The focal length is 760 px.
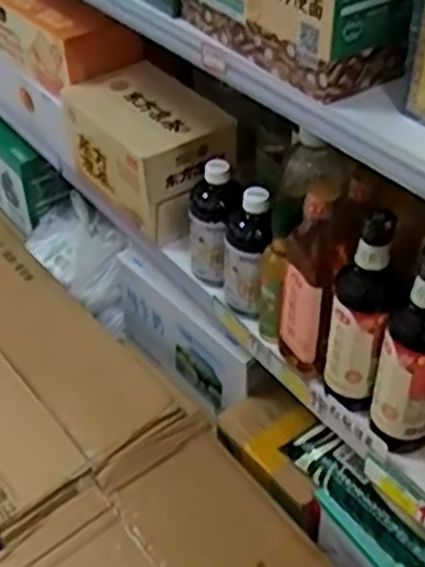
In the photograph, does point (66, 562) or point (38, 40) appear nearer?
point (66, 562)

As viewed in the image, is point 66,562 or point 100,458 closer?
point 66,562

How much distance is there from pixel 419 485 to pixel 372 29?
1.548ft

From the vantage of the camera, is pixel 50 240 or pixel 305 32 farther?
pixel 50 240

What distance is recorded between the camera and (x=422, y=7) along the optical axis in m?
0.593

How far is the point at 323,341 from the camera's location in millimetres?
851

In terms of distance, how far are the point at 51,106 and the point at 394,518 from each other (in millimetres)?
783

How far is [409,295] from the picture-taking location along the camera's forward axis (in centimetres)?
72.7

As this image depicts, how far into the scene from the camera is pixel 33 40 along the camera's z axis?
1.137 metres

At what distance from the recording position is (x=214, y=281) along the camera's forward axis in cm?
100.9

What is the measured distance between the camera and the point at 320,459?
96.4 cm

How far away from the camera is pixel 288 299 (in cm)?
85.0

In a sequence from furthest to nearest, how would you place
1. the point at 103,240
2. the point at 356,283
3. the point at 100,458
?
the point at 103,240 → the point at 100,458 → the point at 356,283

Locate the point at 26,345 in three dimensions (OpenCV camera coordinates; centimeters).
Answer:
(-34.5, 11.3, 142.2)

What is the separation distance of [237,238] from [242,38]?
262mm

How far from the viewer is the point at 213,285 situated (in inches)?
40.04

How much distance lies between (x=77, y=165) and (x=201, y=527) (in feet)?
1.865

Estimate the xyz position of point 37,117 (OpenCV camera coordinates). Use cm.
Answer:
(-29.3, -27.8, 125.6)

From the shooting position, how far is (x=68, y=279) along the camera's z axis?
149.5 centimetres

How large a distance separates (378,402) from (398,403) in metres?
0.032

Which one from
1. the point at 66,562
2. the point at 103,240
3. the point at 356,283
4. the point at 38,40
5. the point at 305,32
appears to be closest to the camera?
the point at 305,32

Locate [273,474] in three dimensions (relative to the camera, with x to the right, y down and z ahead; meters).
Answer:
(0.081, 0.255, 1.049)

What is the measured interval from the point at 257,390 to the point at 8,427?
381mm
